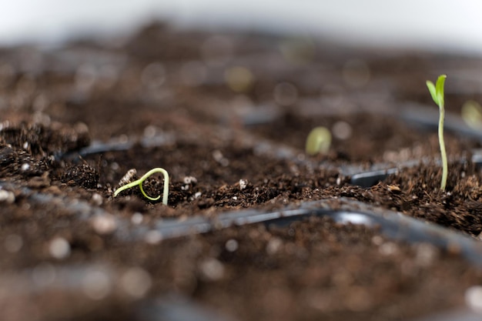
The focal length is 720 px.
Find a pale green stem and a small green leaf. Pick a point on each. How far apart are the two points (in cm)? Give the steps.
Pale green stem: at (443, 147), depth ≈ 16.2 cm
Small green leaf: at (440, 88), depth ≈ 16.0 cm
Offset in the image plane ≈ 1.3 cm
Depth offset = 16.2 - 16.0 = 0.2 cm
Total distance = √(offset in the image plane² + depth offset²) = √(1.3² + 0.2²) = 1.3 cm
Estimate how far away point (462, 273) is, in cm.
12.5
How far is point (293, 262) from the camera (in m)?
0.131
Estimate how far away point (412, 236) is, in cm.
13.5
